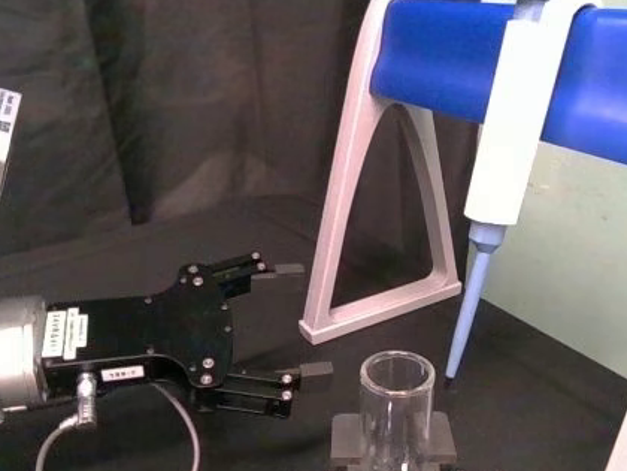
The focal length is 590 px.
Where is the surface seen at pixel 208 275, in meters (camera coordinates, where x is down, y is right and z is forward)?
(0.025, -0.063, 0.361)

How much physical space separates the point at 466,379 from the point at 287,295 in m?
0.20

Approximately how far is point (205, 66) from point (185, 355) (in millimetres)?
506

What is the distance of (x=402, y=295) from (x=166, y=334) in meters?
0.28

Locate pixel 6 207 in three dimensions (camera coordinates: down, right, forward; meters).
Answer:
(-0.032, -0.343, 0.674)

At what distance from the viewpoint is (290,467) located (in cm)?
37.7

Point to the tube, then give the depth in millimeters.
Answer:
[394,429], 140 millimeters

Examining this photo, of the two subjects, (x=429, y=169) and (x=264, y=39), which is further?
(x=264, y=39)

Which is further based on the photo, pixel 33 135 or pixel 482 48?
pixel 33 135

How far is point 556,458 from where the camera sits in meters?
0.37

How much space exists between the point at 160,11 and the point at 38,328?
0.49 m

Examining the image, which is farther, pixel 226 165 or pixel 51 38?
pixel 226 165

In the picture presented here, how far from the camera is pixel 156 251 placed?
2.242 feet

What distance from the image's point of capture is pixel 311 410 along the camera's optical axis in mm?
427

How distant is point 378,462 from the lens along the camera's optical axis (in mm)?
142

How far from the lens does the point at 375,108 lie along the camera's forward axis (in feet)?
1.50

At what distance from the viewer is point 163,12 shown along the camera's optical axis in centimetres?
68.9

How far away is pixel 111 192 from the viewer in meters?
0.73
